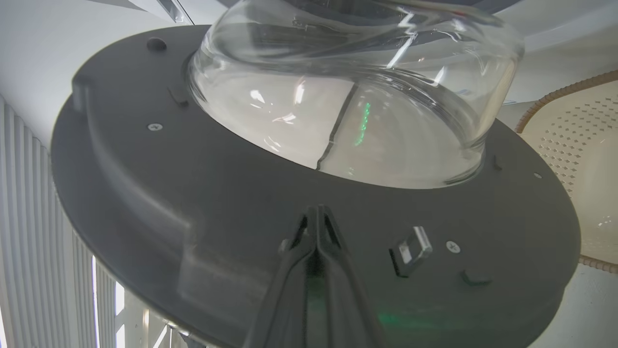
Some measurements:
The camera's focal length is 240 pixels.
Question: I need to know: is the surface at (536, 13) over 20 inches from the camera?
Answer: Nope.

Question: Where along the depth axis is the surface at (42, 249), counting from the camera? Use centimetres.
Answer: 128 centimetres.

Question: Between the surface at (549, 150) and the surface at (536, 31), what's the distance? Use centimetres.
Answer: 19 centimetres.

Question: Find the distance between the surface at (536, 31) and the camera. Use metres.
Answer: 0.27 metres.

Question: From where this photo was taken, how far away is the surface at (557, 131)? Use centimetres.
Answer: 34 centimetres.

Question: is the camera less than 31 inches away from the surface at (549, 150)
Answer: Yep.

